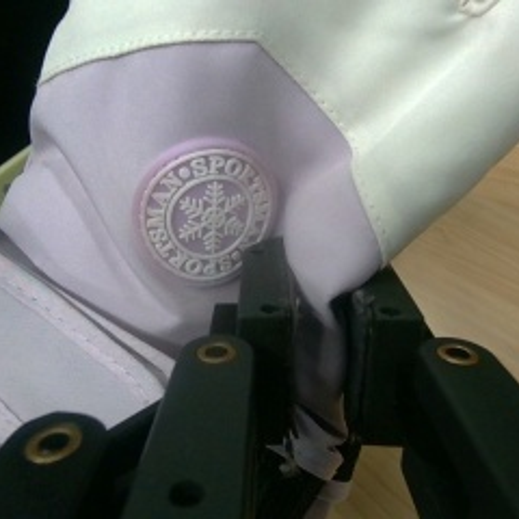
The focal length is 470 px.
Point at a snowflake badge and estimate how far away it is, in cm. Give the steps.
Pixel: (208, 200)
Opposite edges: (164, 264), (248, 154)
Apparent size = √((248 − 164)² + (264 − 154)²) = 138 px
True size ≈ 2.5 cm
Depth = focal length × true size / apparent size = 470 × 2.5 / 138 = 8.5 cm
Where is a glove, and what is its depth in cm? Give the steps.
Pixel: (245, 122)
Opposite edges: (52, 43), (384, 263)
Apparent size = √((384 − 52)² + (263 − 43)²) = 398 px
True size ≈ 7.1 cm
Depth = focal length × true size / apparent size = 470 × 7.1 / 398 = 8.4 cm
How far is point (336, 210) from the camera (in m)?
0.081
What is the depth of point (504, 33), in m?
0.075
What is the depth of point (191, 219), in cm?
8.5
